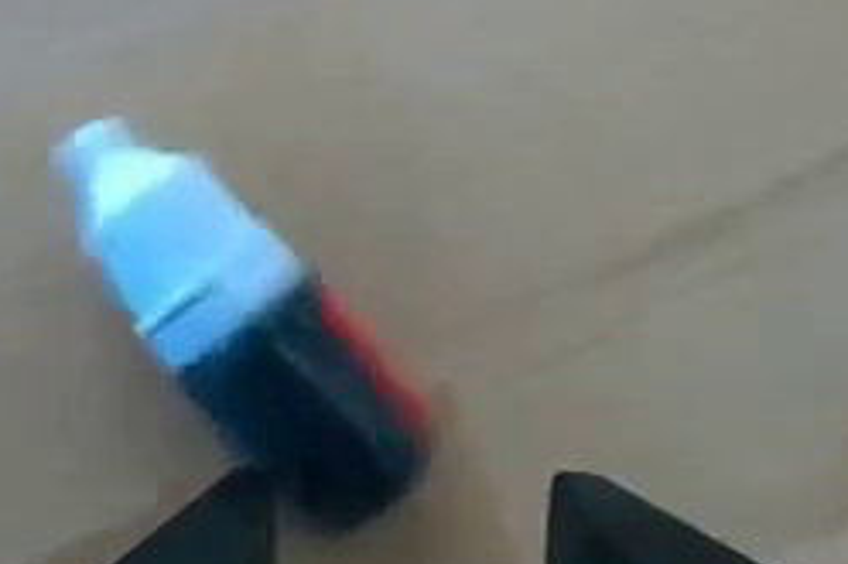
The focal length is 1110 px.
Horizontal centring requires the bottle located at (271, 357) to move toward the right.
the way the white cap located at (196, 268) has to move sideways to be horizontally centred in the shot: right.
